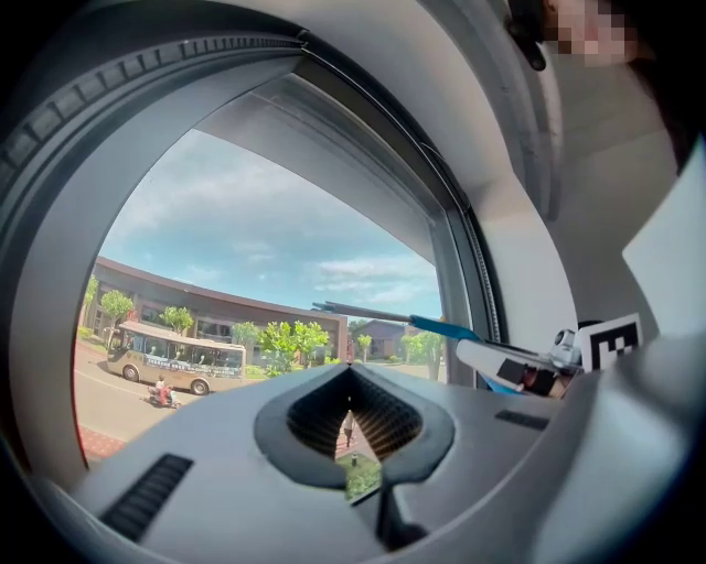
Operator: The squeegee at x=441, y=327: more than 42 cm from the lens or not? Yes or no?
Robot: No.
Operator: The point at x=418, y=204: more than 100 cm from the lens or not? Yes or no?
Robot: No.
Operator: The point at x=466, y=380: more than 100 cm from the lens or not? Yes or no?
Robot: No.
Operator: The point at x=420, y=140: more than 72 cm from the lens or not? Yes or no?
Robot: No.
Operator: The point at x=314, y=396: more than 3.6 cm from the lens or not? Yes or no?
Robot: Yes.
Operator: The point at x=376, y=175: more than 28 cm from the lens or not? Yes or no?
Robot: Yes.
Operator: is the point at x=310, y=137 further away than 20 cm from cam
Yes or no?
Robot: Yes.
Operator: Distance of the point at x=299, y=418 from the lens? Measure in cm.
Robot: Looks like 6.0 cm.
